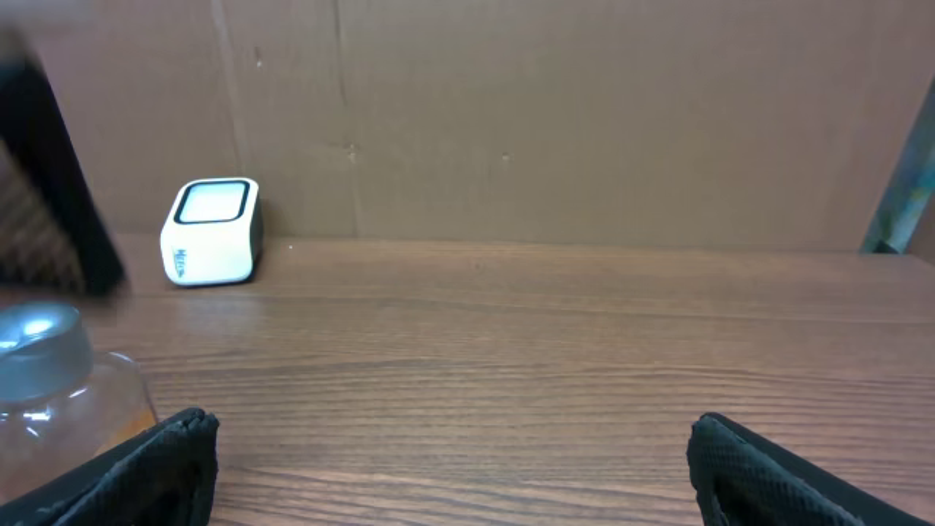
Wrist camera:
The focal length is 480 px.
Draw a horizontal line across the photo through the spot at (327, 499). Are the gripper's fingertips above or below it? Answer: Above.
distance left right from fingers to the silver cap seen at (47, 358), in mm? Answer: Left by 147 mm.
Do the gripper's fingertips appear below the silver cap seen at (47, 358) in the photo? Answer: Yes.
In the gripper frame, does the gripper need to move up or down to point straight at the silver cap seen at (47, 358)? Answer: Down.
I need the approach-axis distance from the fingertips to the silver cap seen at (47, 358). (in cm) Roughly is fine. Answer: ~6 cm.
